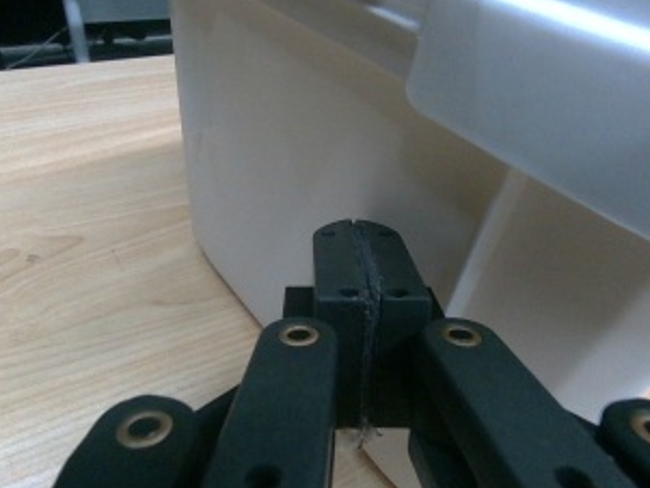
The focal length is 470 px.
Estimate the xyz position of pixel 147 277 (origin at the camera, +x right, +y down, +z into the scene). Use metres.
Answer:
(-0.075, 0.014, 0.196)

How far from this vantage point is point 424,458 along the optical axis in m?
0.075

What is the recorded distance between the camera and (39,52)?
54.58 inches

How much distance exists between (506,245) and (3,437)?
0.503 ft

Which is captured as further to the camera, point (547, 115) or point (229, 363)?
point (229, 363)

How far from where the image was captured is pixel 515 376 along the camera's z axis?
0.064 metres

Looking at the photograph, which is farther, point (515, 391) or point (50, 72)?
point (50, 72)

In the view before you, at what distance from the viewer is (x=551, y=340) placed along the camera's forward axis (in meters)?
0.085

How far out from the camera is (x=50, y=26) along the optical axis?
1.369 meters

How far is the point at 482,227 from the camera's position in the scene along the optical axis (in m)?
0.086

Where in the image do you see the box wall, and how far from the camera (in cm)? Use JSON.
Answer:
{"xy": [283, 171], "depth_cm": 12.8}

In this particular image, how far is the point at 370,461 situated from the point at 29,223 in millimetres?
181

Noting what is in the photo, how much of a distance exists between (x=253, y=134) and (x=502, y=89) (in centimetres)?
8.1

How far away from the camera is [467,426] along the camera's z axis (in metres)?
0.059

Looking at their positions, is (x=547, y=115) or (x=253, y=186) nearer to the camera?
(x=547, y=115)

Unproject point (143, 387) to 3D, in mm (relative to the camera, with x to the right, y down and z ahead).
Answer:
(-62, 49, 158)

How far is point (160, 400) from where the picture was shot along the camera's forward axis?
0.061 meters
